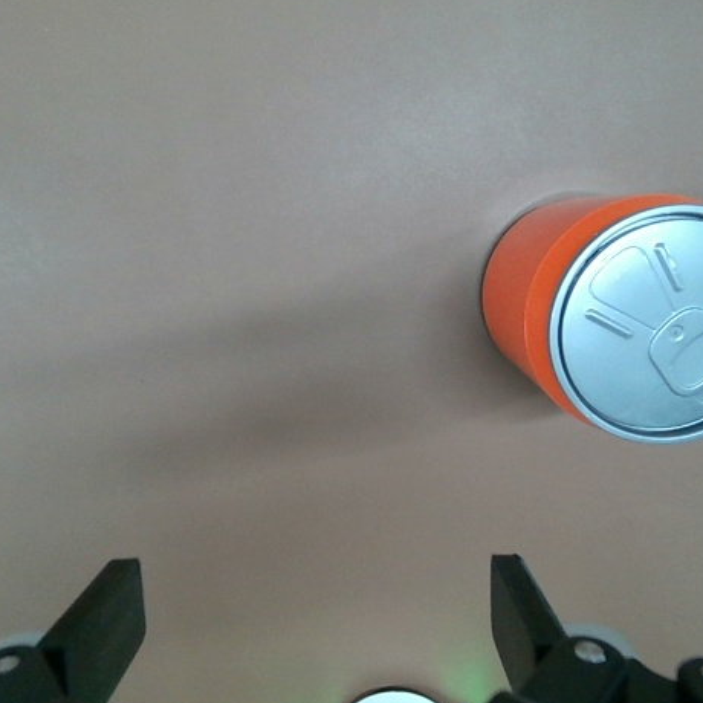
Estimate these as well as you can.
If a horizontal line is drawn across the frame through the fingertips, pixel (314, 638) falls below it.
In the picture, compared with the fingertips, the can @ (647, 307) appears higher.
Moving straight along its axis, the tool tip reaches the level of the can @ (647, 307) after 23.7 centimeters.
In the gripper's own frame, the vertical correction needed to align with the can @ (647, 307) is 6.0 centimeters up.
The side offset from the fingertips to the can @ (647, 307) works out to 20.8 centimeters to the right.
